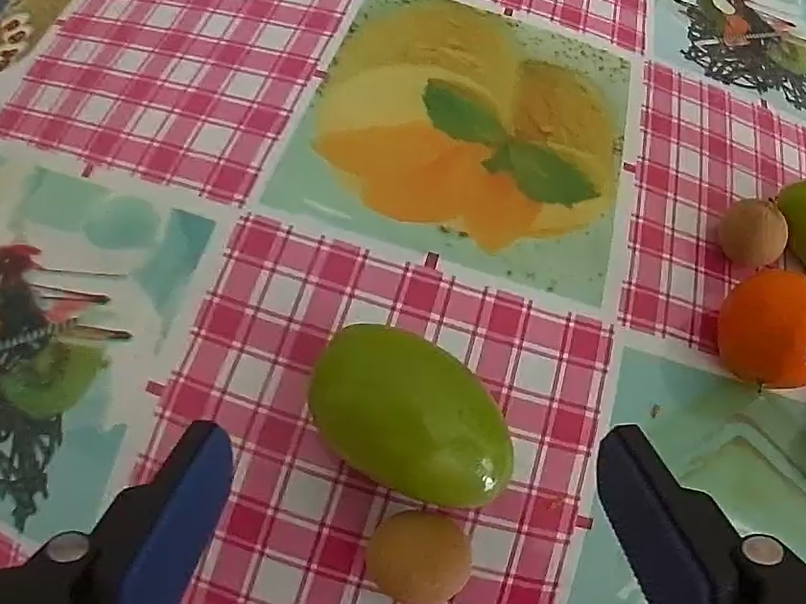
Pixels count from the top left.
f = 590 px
Rotating the picture 90 degrees counterclockwise, which would sit farther right, the small brown fruit at [753, 228] or the green mango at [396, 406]? Answer: the green mango
If the green mango tows the small brown fruit at [753, 228] behind it, which way is the pair heading in the image, right or left? Answer: left
Which side of the green mango, left or right in the camera view, faces away from the small brown fruit at [753, 228]? Answer: left
Going from the bottom of the image toward the top, which do you get to later: the small brown fruit at [753, 228] or the green mango? Answer: the small brown fruit
